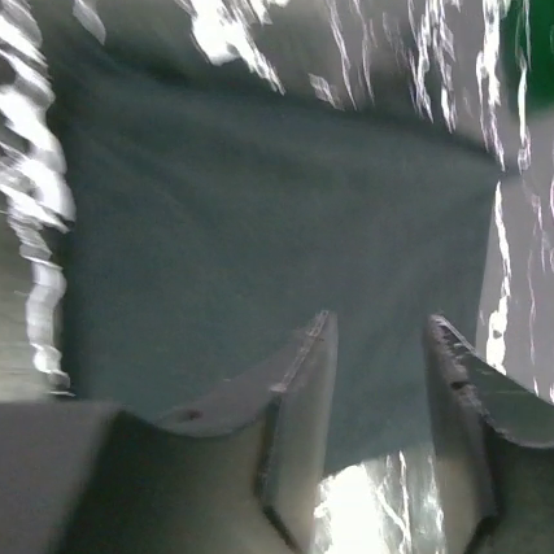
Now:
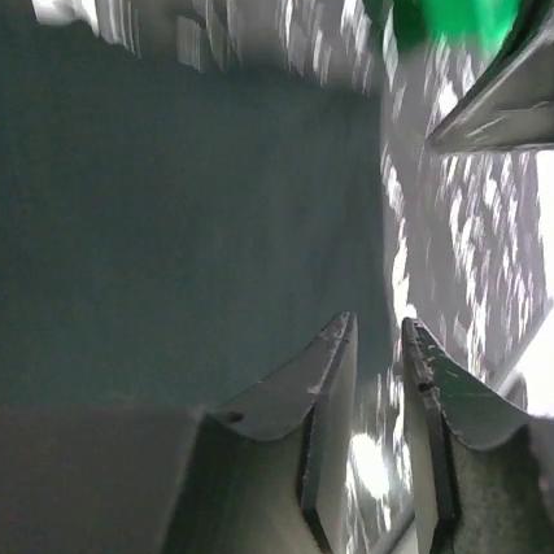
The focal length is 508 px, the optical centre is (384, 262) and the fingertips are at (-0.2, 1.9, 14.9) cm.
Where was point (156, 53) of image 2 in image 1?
[295, 92]
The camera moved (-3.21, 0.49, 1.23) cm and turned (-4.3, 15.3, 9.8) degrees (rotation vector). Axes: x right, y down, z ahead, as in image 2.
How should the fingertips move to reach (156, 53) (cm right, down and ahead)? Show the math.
In image 1: (295, 92)
Lens distortion: small
Without the rotation = (295, 92) rotated by (4.3, -15.3, -9.8) degrees = (104, 62)
Disparity in x = 104 - 156 = -52 px
Pixels from centre = 104 - 384 = -280 px
Depth = (focal length × move right - pixels from centre × move ahead) / disparity = (508 × (-3.21) - (-280) × 1.23) / (-52) = (-1630.68 - (-344.4)) / (-52) = -1286.28 / (-52) = 24.7 cm
Right of the camera ≈ -11.3 cm
Down from the camera ≈ -10.4 cm
Offset = (right, down, depth) - fingertips = (-11.3, -10.4, 24.7) - (-0.2, 1.9, 14.9) = (-11.1, -12.3, 9.8) cm
Is that point where the fingertips would close? no
